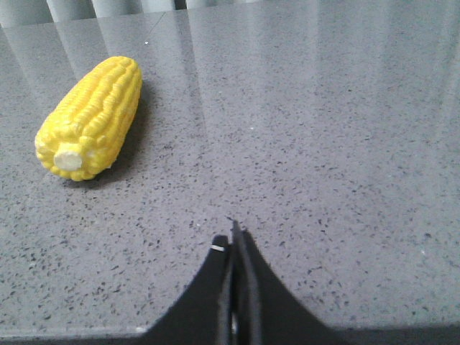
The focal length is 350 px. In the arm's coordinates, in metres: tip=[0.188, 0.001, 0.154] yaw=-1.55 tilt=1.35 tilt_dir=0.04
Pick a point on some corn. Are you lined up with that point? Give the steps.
Corn: at (80, 136)
Spot straight below the gripper: (251, 340)
Gap right in the picture ≈ -0.092 m
Gap up in the picture ≈ 0.109 m
Picture right, in the arm's axes = (cos(yaw), sin(yaw)) = (cos(-1.55), sin(-1.55)) = (0.021, -1.000)
Picture up, in the arm's axes = (-sin(yaw), cos(yaw)) = (1.000, 0.021)
Move = gap right · picture right + gap up · picture up = -0.092 · (0.021, -1.000) + 0.109 · (1.000, 0.021) = (0.107, 0.094) m
Goal = tip + move = (0.188, 0.001) + (0.107, 0.094) = (0.295, 0.095) m
Distance to move = √(0.107² + 0.094²) = 0.142 m
Lined up (within 0.02 m)? 0.142 ≥ 0.02, so no
